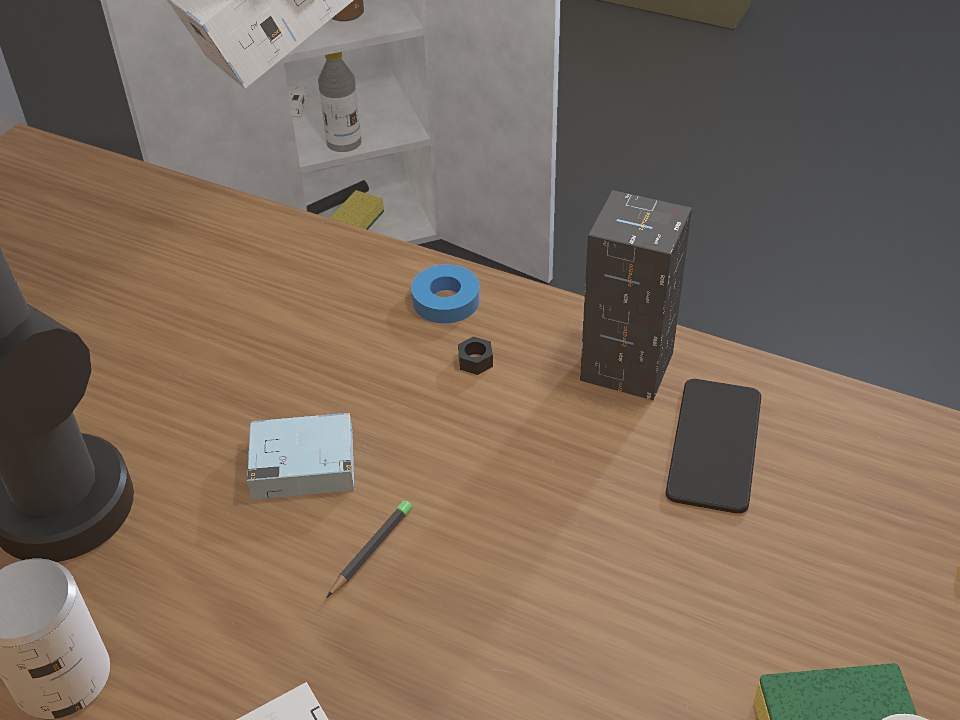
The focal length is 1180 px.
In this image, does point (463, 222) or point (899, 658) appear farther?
point (463, 222)

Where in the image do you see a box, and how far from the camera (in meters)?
(300, 456), 1.037 meters

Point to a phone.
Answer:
[714, 446]

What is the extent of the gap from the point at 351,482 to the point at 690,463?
11.79 inches

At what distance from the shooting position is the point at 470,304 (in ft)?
3.906

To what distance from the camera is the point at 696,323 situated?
2.164m

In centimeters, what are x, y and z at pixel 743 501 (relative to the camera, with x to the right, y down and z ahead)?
(22.6, 12.2, 101.5)

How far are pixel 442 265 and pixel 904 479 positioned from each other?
0.497 m

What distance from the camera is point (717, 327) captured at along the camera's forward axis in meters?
2.156

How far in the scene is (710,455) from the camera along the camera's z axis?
3.452ft

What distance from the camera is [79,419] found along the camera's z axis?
111.1 cm

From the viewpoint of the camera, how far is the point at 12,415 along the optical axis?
2.864ft

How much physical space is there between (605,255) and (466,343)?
195mm

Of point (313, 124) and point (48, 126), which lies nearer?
point (313, 124)

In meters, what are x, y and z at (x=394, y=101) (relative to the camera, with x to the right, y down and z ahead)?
(-0.165, -0.497, 2.274)

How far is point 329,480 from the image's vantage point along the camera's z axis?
3.379 ft

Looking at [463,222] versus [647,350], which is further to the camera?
[463,222]

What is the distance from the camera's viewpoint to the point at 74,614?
33.23 inches

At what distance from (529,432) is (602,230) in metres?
0.203
